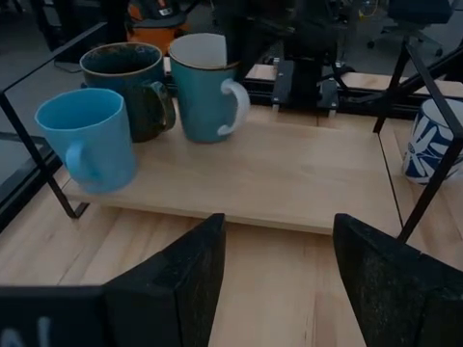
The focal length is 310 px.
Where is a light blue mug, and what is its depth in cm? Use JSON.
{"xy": [92, 140], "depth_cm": 31.3}
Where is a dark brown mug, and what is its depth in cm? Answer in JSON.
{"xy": [130, 81], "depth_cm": 35.9}
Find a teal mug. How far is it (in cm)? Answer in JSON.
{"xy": [202, 88], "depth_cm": 37.0}
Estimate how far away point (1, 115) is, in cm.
209.6
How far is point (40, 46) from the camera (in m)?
2.927
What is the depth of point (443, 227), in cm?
40.6
